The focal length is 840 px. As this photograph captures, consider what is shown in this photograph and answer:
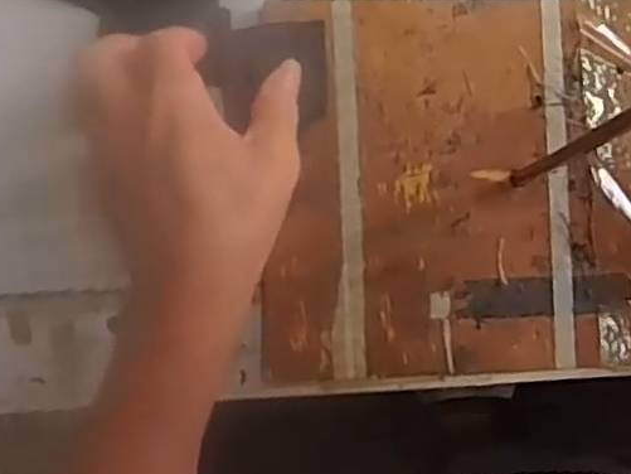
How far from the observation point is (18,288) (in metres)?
0.421

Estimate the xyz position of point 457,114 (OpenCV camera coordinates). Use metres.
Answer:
(0.069, -0.059, 0.392)

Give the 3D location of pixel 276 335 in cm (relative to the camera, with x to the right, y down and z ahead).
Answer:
(-1.5, 4.4, 40.4)

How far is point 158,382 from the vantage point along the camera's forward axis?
0.339m

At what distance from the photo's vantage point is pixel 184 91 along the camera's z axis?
34.4 cm

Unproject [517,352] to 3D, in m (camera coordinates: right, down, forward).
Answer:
(0.095, 0.053, 0.393)

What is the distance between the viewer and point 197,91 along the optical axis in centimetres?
34.7

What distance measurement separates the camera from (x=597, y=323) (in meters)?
0.391

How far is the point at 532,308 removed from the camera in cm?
39.2

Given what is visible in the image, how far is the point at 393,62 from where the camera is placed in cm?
39.3

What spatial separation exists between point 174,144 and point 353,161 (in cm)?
9.1

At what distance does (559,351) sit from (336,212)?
0.123 meters

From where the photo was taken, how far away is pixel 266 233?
0.350m

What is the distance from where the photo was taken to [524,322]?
0.392 meters
